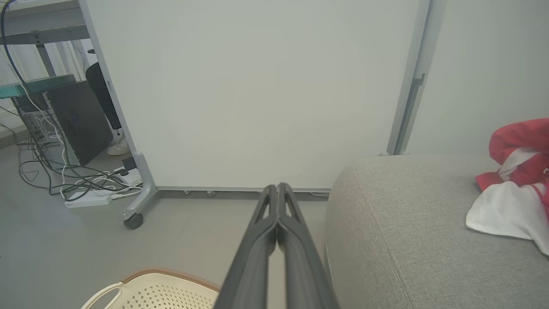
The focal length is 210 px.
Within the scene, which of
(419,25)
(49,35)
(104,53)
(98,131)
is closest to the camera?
(419,25)

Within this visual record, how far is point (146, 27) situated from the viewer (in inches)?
24.70

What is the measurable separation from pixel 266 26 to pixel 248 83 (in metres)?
0.171

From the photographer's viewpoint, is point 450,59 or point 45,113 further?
point 45,113

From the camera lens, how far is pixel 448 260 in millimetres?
239

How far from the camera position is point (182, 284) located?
0.476 m

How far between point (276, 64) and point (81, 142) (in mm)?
1439

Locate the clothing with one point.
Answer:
(514, 180)

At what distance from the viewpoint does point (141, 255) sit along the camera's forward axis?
2.318ft

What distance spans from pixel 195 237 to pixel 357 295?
62.6 centimetres

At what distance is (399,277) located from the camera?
25.2 centimetres

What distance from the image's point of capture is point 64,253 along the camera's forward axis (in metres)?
0.716

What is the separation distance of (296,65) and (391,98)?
13.12 inches

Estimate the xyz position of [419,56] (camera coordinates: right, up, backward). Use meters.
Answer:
(0.443, 0.353, -0.629)

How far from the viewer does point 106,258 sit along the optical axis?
0.698 m

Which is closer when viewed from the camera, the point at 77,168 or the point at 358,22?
the point at 358,22

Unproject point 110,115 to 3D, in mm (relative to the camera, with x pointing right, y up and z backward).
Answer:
(-1090, 373, -1365)

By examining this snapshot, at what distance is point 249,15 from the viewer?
1.967 ft
